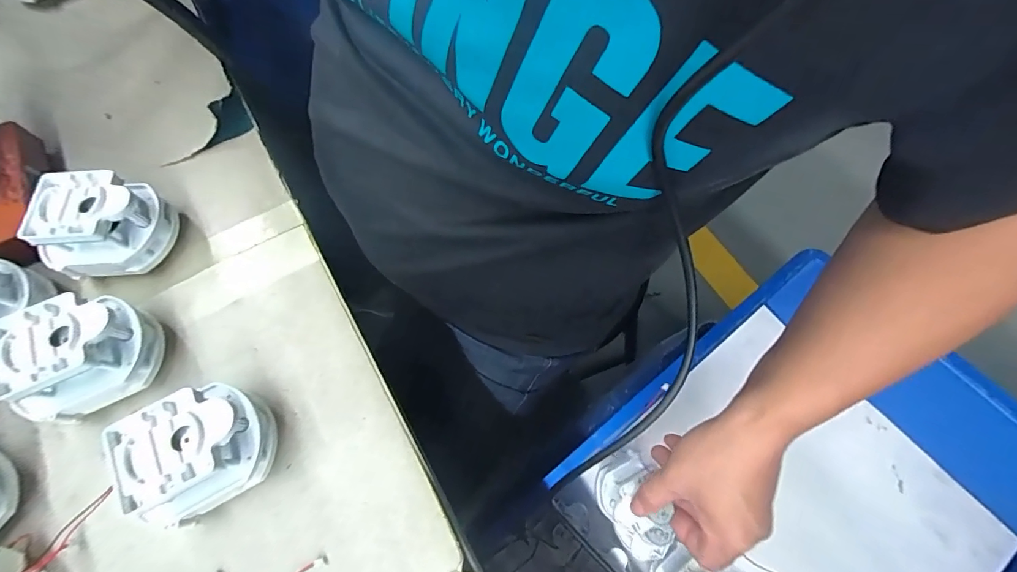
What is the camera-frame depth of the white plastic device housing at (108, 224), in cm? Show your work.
Edges: (20, 224), (180, 224)
Physical size across the line of sight ≈ 10.0 cm
Size in the image = 180 - 20 = 160 px
Focal length ≈ 430 px
Distance from the camera = focal length * physical size / size in the image = 430 * 10.0 / 160 = 26.9 cm
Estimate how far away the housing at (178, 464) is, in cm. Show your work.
Edges: (117, 491), (272, 413)
Physical size across the line of sight ≈ 9.0 cm
Size in the image = sqrt((272 - 117)^2 + (491 - 413)^2) = 174 px
Distance from the camera = focal length * physical size / size in the image = 430 * 9.0 / 174 = 22.2 cm
